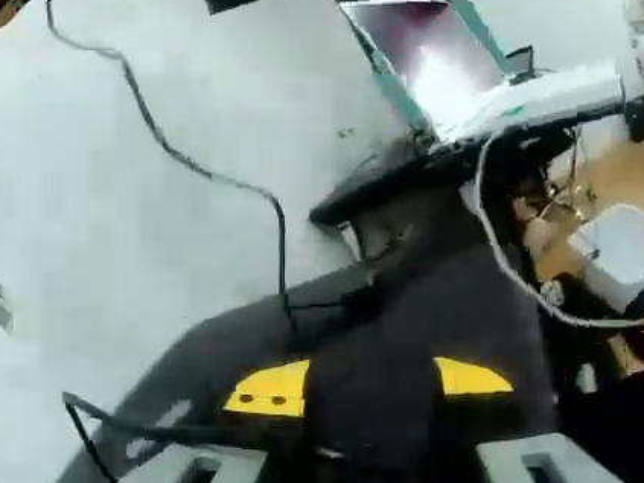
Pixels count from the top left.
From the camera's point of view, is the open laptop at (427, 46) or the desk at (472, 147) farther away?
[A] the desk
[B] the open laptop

[B]

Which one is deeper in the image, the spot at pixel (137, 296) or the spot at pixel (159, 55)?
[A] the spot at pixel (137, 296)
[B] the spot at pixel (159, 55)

[B]

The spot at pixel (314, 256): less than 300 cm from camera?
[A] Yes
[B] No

[A]

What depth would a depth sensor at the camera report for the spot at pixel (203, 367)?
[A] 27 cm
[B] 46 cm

[B]

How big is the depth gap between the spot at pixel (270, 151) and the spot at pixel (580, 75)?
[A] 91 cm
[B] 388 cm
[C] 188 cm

[A]

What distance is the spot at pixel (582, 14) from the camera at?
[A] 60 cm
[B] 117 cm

[B]

